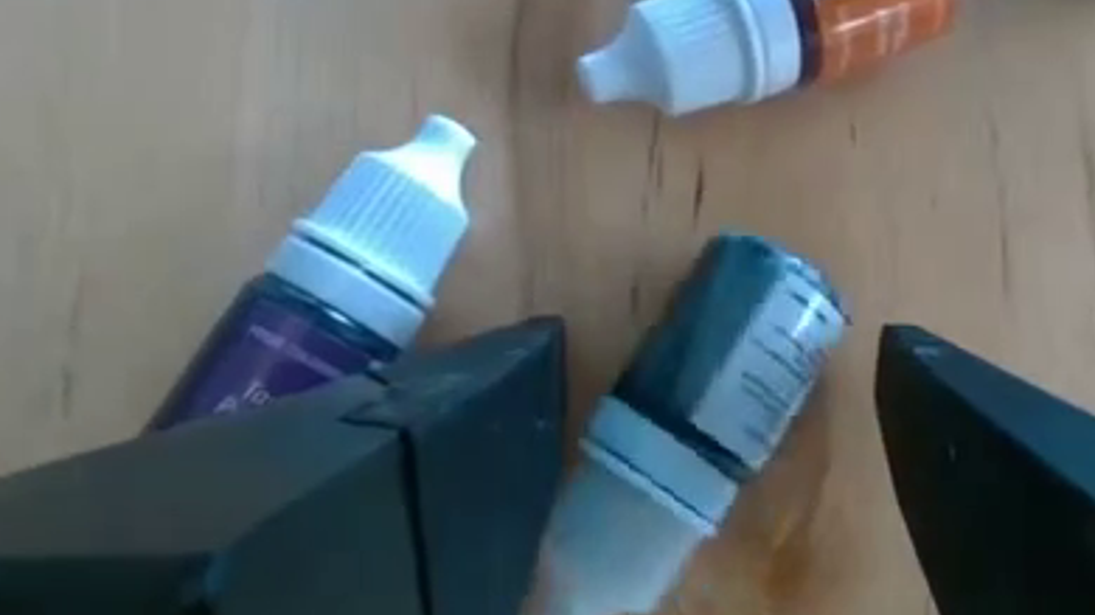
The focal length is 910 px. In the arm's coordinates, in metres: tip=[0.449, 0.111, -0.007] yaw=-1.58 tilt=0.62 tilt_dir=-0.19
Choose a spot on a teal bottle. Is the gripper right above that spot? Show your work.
Teal bottle: at (711, 386)
Going straight down, the gripper lands at: (733, 359)
Error right in the picture ≈ -0.005 m
Error up in the picture ≈ -0.004 m
Picture right, in the arm's axes = (cos(yaw), sin(yaw)) = (cos(-1.58), sin(-1.58)) = (-0.009, -1.000)
Picture up, in the arm's axes = (-sin(yaw), cos(yaw)) = (1.000, -0.009)
Move = error right × picture right + error up × picture up = -0.005 × (-0.009, -1.000) + (-0.004) × (1.000, -0.009) = (-0.004, 0.005) m
Goal = tip + move = (0.449, 0.111) + (-0.004, 0.005) = (0.445, 0.116) m
Length of the move = √((-0.004)² + 0.005²) = 0.006 m
Lined up (within 0.02 m)? 0.006 < 0.02, so yes
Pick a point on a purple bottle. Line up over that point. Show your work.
Purple bottle: at (307, 304)
Going straight down, the gripper lands at: (733, 359)
Error right in the picture ≈ -0.045 m
Error up in the picture ≈ 0.003 m
Picture right, in the arm's axes = (cos(yaw), sin(yaw)) = (cos(-1.58), sin(-1.58)) = (-0.009, -1.000)
Picture up, in the arm's axes = (-sin(yaw), cos(yaw)) = (1.000, -0.009)
Move = error right × picture right + error up × picture up = -0.045 × (-0.009, -1.000) + 0.003 × (1.000, -0.009) = (0.003, 0.045) m
Goal = tip + move = (0.449, 0.111) + (0.003, 0.045) = (0.452, 0.156) m
Length of the move = √(0.003² + 0.045²) = 0.045 m
Already lined up (within 0.02 m)? 0.045 ≥ 0.02, so no
